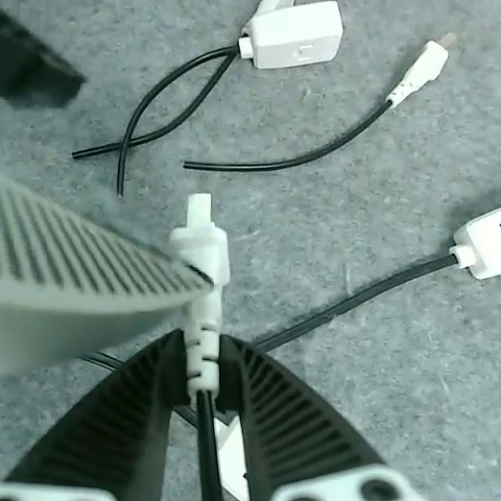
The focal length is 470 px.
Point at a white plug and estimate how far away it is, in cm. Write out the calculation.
Position in the image: (426, 68)
Opposite edges: (402, 100), (451, 34)
Size in the image = √((451 − 402)² + (100 − 34)²) = 82 px
Actual size ≈ 4.8 cm
Depth = focal length × actual size / size in the image = 470 × 4.8 / 82 = 27.5 cm
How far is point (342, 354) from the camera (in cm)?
22.4
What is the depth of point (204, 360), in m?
0.116
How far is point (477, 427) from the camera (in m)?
0.217
